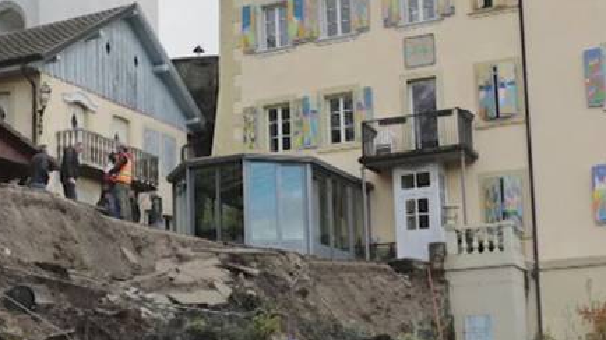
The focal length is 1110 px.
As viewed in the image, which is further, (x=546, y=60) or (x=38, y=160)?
(x=546, y=60)

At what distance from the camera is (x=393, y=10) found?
99.4ft

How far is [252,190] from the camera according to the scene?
2640cm

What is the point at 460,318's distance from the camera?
2629 cm

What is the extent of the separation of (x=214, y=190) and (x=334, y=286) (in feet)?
15.9

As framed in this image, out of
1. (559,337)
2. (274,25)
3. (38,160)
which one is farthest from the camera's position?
(274,25)

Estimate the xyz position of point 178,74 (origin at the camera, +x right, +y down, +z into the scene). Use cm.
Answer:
(-405, -308, 3620)

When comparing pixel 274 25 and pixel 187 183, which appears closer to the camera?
pixel 187 183

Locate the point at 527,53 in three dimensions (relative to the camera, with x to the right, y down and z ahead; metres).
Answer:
(5.69, -2.95, 28.43)

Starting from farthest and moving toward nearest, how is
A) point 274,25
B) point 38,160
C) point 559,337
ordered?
point 274,25
point 559,337
point 38,160

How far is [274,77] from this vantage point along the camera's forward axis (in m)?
31.4

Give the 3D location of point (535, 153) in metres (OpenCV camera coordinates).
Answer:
(5.83, -0.39, 27.89)

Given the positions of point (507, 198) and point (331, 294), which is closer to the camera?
point (331, 294)

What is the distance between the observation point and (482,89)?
2889cm

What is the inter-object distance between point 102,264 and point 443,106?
14093 mm

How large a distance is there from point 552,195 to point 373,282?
18.6ft

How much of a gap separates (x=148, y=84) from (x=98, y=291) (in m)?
19.1

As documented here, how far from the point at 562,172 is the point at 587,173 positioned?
624mm

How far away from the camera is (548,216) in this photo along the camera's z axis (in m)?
27.6

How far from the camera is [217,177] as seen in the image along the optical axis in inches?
1051

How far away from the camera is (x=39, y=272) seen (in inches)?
611

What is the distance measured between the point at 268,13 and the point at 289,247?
28.9 ft

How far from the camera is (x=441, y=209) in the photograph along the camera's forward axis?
28195mm
